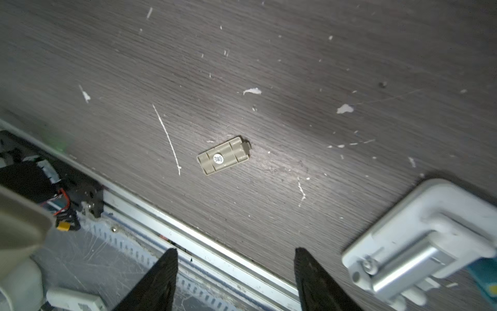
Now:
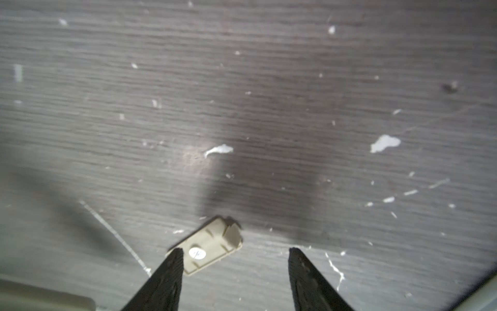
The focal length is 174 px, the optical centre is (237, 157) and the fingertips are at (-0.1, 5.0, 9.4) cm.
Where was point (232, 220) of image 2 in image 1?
[247, 140]
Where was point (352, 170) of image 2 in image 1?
[324, 122]
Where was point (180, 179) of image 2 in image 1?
[223, 104]
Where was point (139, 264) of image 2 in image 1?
[175, 162]
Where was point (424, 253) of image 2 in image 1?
[355, 187]
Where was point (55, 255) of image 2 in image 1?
[117, 143]
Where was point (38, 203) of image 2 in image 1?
[123, 100]
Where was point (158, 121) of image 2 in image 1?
[223, 64]
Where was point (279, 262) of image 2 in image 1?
[268, 178]
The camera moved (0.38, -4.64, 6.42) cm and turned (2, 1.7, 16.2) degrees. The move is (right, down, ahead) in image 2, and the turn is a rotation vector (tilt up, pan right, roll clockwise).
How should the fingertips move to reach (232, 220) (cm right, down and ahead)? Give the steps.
In image 1: (247, 140)
Lens distortion: small
Corrected for the turn = (247, 140) rotated by (-2, -1.7, -16.2) degrees = (238, 145)
Shift in y = 145 - 220 = -75 px
Pixels from centre = 145 - 157 = -12 px
Depth = (focal length * move down - pixels from centre * move ahead) / shift = (174 * (-4.64) - (-12) * 6.42) / (-75) = (-807.36 - (-77.04)) / (-75) = -730.32 / (-75) = 9.7 cm
Right of the camera ~ -0.2 cm
Down from the camera ~ 3.3 cm
Offset = (right, down, depth) - fingertips = (-0.2, 3.3, 9.7) - (-0.1, 5.0, 9.4) = (-0.1, -1.7, 0.3) cm
Between the fingers? maybe
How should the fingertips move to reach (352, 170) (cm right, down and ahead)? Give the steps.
In image 1: (324, 122)
Lens distortion: small
Corrected for the turn = (324, 122) rotated by (-2, -1.7, -16.2) degrees = (305, 107)
Shift in y = 107 - 170 = -63 px
Pixels from centre = 107 - 157 = -50 px
Depth = (focal length * move down - pixels from centre * move ahead) / shift = (174 * (-4.64) - (-50) * 6.42) / (-63) = (-807.36 - (-321)) / (-63) = -486.36 / (-63) = 7.7 cm
Right of the camera = (x - centre x) * depth / focal length = (352 - 237) * 7.7 / 174 = 5.1 cm
Down from the camera = (y - centre y) * depth / focal length = (170 - 157) * 7.7 / 174 = 0.6 cm
Offset = (right, down, depth) - fingertips = (5.1, 0.6, 7.7) - (-0.1, 5.0, 9.4) = (5.2, -4.4, -1.7) cm
Between the fingers? no
